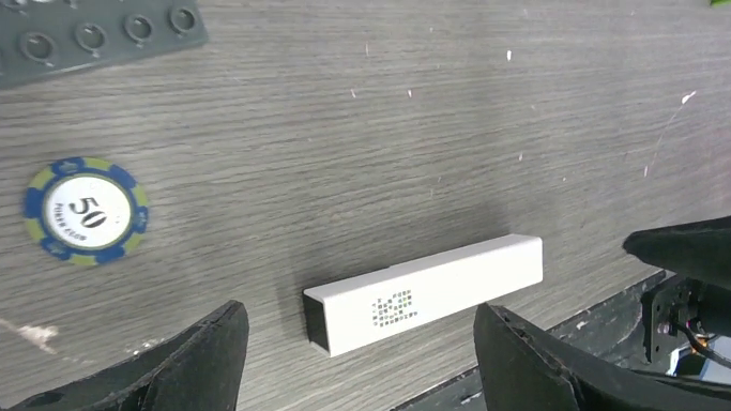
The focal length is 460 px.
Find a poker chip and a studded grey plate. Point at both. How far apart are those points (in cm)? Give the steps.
Poker chip: at (86, 200), depth: about 16.9 cm
Studded grey plate: at (1, 43), depth: about 14.6 cm
Difference across the image: about 4.9 cm
Depth difference = 16.9 - 14.6 = 2.3 cm
Straight-line distance = sqrt(difference across the image^2 + depth difference^2) = sqrt(4.9^2 + 2.3^2) = 5.4 cm
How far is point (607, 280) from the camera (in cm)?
37.7
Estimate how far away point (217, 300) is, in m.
0.20
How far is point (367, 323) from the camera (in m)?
0.22
